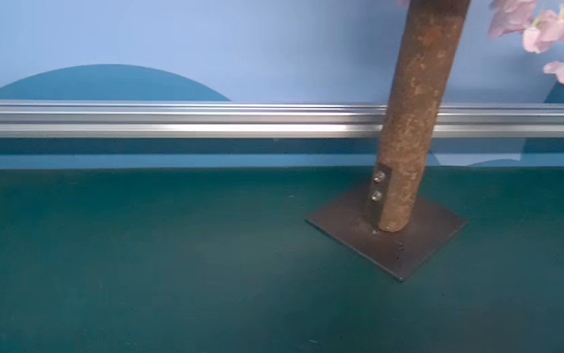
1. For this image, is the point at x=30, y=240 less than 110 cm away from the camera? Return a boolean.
True
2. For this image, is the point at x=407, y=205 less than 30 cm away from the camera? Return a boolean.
False
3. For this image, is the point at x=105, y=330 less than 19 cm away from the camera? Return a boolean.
False
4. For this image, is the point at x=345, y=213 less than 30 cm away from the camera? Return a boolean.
False
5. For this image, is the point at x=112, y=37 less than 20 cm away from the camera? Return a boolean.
False
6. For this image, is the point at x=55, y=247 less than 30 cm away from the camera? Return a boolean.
False
